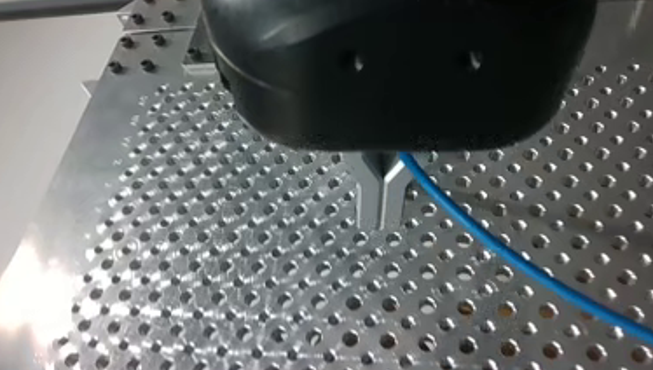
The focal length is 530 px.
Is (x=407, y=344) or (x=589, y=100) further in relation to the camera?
(x=589, y=100)

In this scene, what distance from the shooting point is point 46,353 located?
314mm

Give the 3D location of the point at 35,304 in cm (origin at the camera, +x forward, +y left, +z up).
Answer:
(33.4, 18.0, -7.4)

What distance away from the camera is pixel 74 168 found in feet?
1.295

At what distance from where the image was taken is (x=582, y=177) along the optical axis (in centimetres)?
30.8

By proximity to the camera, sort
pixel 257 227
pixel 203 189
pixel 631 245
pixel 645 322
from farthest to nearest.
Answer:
pixel 203 189 → pixel 257 227 → pixel 631 245 → pixel 645 322

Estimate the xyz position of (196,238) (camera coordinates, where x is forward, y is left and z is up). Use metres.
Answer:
(0.339, 0.083, -0.034)

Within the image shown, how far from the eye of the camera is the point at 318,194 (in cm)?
34.0

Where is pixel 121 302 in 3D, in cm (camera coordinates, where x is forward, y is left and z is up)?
(32.3, 12.4, -7.1)

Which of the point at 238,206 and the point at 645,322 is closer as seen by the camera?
the point at 645,322

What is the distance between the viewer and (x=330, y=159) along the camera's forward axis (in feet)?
1.158

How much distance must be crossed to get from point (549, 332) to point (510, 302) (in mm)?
23

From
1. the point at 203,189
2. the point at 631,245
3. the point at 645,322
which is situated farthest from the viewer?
the point at 203,189

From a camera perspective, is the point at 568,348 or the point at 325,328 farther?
the point at 325,328

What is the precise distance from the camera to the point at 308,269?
1.019 feet

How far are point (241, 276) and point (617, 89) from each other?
264mm

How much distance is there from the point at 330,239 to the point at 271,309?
0.055m

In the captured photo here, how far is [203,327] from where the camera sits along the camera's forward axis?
0.995 ft

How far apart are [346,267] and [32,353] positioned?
192 mm

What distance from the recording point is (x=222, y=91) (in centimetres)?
40.9

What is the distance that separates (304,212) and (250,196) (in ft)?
0.126

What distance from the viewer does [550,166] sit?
31.7 centimetres

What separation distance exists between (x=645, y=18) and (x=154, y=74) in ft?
1.212
